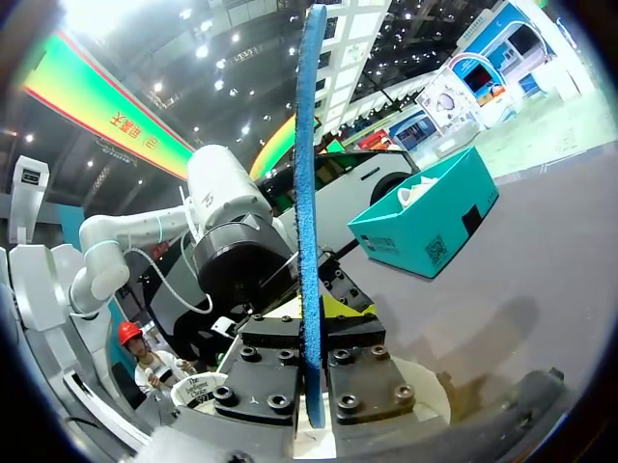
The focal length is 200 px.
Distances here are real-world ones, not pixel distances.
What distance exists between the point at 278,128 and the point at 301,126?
288.22 inches

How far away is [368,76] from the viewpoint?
20.707ft

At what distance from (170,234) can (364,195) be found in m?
2.431

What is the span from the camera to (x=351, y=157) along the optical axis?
2.686m

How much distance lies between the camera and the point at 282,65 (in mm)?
4747

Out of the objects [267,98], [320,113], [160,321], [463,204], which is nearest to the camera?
[463,204]

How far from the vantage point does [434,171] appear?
0.519 m

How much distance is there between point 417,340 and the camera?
0.711 ft

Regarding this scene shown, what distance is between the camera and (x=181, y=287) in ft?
7.782

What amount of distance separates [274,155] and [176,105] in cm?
363.9

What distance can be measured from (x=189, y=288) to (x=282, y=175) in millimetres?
2054

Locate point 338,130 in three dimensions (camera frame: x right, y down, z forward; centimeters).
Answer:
(99.8, -337.9, 698.4)

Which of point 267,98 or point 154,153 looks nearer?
point 154,153

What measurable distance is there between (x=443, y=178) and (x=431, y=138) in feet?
22.870

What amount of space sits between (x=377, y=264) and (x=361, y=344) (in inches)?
21.07

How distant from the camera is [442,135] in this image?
5099 millimetres

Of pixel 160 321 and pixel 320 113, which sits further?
pixel 320 113

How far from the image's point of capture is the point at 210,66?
366.4cm

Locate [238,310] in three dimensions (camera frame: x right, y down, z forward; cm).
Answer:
(-95.0, 115.3, 239.5)

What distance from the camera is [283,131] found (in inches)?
256.53

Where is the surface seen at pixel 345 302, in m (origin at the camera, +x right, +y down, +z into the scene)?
(0.028, 0.067, 0.162)

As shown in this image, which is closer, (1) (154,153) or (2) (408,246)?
(2) (408,246)

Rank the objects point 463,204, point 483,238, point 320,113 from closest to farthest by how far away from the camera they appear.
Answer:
1. point 483,238
2. point 463,204
3. point 320,113
